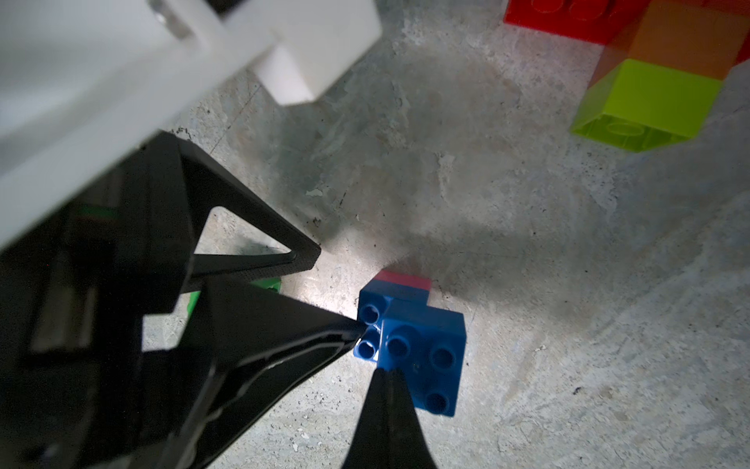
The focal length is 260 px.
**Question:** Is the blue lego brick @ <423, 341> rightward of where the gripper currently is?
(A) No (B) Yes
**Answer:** (B) Yes

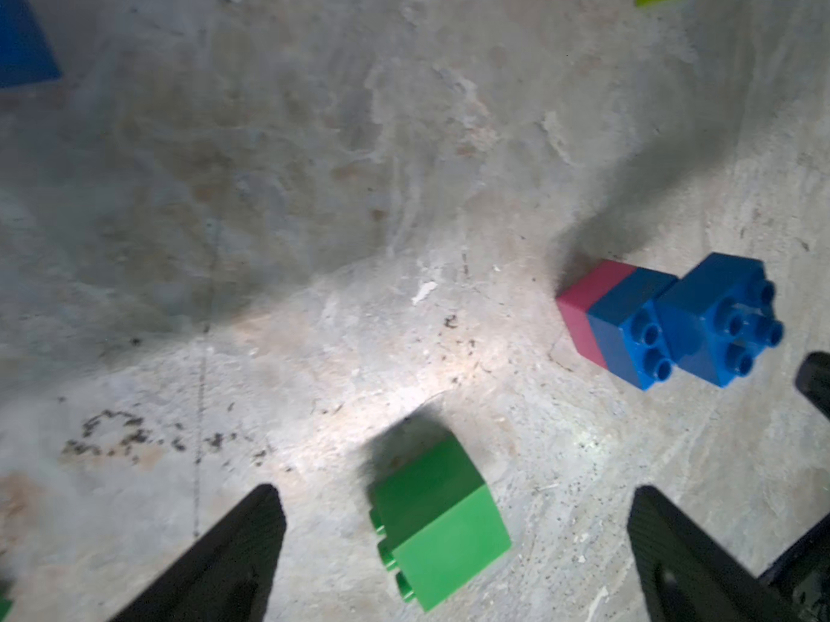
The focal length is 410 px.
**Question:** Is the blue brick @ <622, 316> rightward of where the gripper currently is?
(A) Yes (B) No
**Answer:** (A) Yes

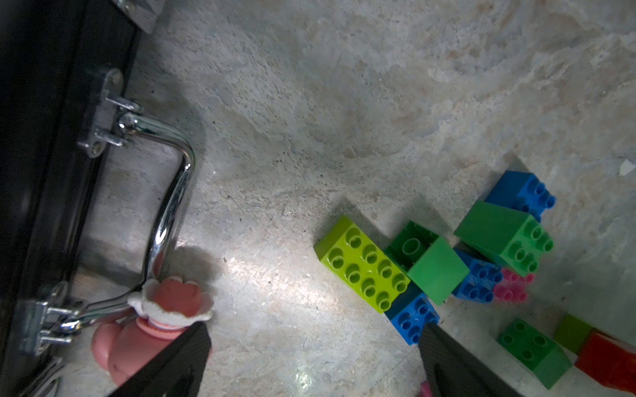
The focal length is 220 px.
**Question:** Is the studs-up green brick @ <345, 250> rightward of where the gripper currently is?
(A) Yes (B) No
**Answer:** (A) Yes

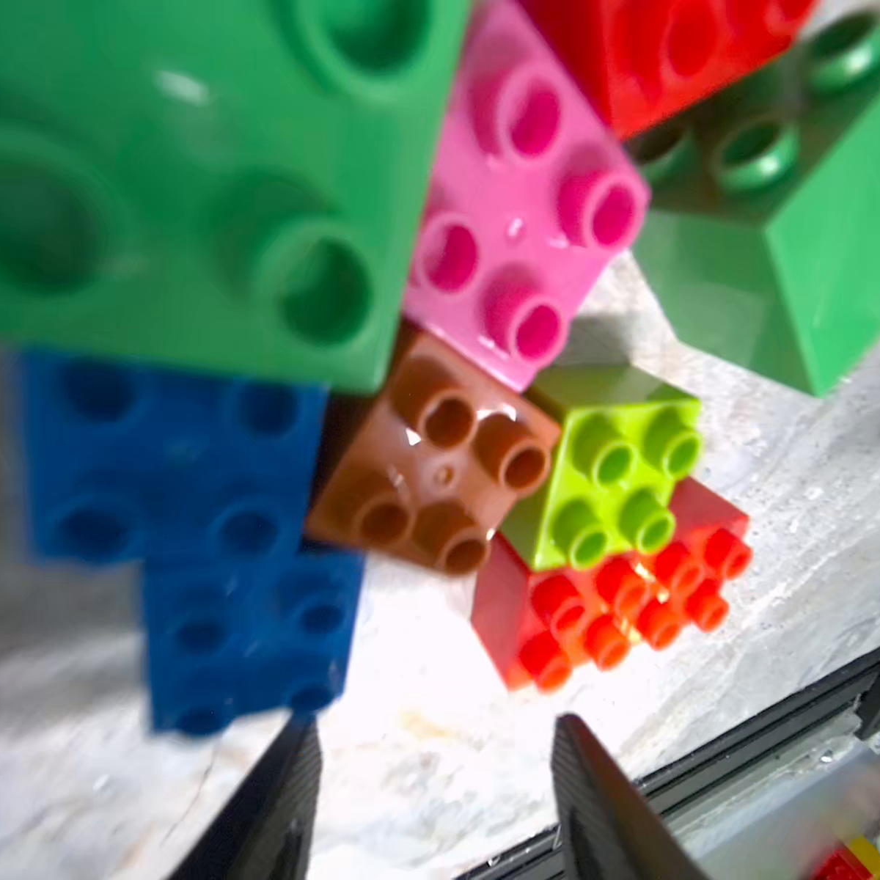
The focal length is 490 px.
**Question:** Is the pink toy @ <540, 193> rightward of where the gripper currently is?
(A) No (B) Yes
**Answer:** (B) Yes

